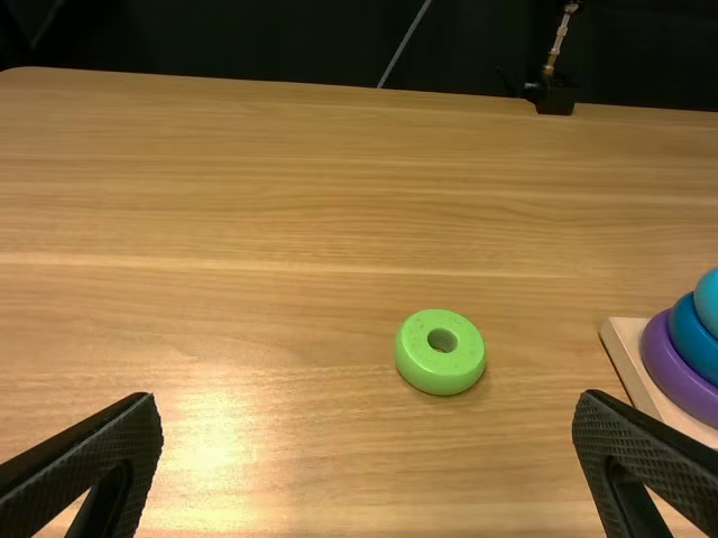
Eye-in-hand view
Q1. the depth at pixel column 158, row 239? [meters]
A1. It's 0.322m away.

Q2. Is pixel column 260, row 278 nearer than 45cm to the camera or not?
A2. yes

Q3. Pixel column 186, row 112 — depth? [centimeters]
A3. About 48.0cm from the camera.

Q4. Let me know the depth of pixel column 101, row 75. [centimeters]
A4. 54.3cm, roughly.

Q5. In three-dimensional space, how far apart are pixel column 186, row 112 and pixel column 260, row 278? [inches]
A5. Roughly 11.1in in a straight line.

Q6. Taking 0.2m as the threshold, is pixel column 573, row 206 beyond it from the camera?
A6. yes

